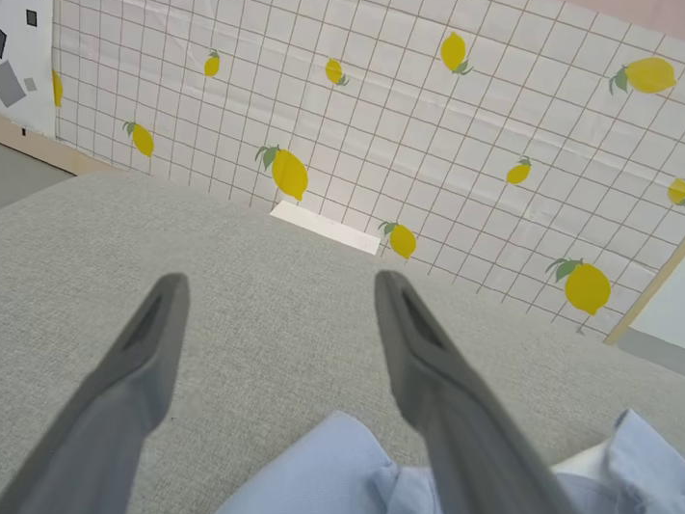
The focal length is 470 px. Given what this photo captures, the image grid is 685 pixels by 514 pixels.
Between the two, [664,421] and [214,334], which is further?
[664,421]

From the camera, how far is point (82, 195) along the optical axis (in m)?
0.382

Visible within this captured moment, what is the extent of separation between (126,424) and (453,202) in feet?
2.859

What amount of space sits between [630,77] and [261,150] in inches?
24.09

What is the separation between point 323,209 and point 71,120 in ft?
2.002

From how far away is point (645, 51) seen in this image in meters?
0.747

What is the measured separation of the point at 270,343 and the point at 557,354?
23.3cm

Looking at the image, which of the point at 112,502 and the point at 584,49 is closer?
the point at 112,502

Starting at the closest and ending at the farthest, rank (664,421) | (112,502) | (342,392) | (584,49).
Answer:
1. (112,502)
2. (342,392)
3. (664,421)
4. (584,49)

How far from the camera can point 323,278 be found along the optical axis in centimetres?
37.0

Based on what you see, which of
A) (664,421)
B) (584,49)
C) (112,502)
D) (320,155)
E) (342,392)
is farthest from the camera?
(320,155)

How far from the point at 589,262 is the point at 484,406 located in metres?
0.929

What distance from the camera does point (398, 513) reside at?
20.2cm

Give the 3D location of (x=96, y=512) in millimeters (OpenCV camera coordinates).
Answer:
(-34, 36, 60)

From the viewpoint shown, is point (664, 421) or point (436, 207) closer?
point (664, 421)

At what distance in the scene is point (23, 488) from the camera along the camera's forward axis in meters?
0.055

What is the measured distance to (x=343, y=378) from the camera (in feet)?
0.916

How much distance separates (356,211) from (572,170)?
0.369m

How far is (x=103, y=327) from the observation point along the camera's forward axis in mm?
253

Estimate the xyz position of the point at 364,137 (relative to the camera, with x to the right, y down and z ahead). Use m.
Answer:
(0.039, -0.220, 0.876)

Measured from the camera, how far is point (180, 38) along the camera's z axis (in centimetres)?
85.0

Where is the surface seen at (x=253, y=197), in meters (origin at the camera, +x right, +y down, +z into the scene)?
(-0.186, -0.128, 0.970)

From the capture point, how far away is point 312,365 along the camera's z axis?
281mm
